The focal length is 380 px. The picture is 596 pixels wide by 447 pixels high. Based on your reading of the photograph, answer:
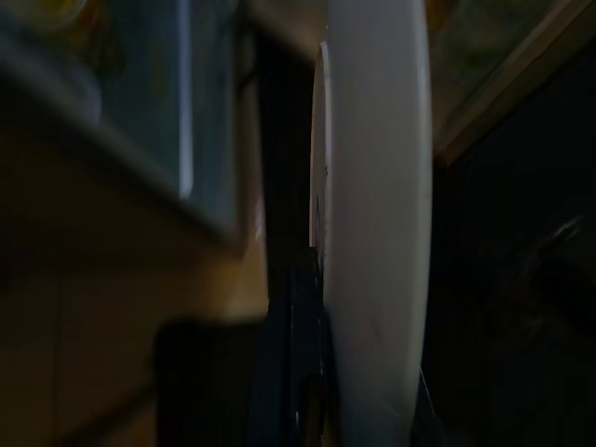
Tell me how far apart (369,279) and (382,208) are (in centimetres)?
1.2

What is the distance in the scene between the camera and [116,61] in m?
0.420

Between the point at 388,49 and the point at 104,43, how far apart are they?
435 mm

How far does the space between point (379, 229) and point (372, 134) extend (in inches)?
0.66

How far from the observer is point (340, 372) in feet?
0.231

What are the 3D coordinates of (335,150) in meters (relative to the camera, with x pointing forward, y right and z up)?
(0.078, 0.007, 0.015)

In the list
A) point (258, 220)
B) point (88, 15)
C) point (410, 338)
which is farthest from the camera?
point (258, 220)

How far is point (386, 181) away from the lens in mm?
63

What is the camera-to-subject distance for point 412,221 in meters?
0.057

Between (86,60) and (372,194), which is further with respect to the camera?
(86,60)

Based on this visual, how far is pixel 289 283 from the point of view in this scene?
0.083 m

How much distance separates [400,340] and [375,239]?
0.017m

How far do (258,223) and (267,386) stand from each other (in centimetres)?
62.8

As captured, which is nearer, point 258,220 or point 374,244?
point 374,244

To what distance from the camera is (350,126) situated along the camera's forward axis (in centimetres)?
7.2

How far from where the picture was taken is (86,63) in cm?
38.3

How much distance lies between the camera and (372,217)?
65 mm

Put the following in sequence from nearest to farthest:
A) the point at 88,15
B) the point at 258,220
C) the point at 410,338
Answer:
the point at 410,338 → the point at 88,15 → the point at 258,220

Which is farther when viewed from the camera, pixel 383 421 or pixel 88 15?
pixel 88 15

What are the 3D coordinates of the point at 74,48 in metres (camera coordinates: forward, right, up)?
(0.362, -0.221, 0.168)

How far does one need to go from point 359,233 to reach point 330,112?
3.0 centimetres

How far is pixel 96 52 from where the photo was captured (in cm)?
39.0

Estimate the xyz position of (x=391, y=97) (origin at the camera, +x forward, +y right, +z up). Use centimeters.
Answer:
(6.2, 1.5, 2.0)
